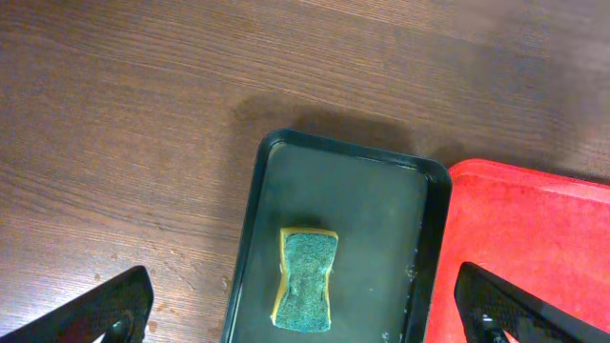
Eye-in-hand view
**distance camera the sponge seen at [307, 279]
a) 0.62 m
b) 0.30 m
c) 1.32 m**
b)

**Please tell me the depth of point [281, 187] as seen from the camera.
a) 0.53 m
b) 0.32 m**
b)

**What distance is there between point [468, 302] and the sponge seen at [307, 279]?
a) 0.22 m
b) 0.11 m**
a)

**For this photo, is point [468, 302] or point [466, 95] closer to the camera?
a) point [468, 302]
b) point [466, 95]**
a)

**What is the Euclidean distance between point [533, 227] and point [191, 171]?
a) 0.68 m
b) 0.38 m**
b)

